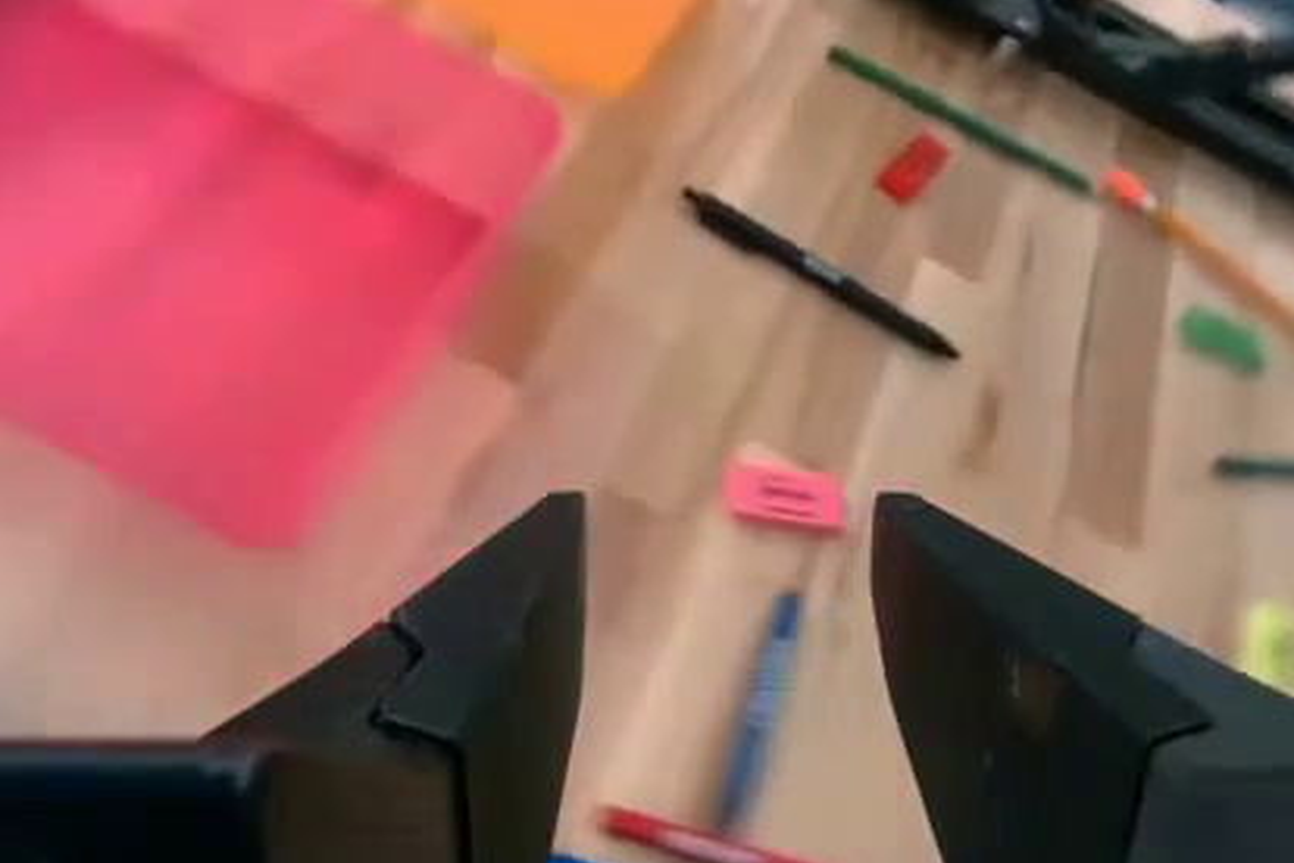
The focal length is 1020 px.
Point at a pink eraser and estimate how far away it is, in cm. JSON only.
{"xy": [776, 495], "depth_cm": 39.2}
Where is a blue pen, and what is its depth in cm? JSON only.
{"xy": [776, 655], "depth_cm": 35.8}
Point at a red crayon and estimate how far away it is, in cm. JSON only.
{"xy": [636, 827], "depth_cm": 31.2}
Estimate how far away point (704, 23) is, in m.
0.534
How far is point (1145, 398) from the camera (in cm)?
48.6
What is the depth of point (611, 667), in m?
0.340
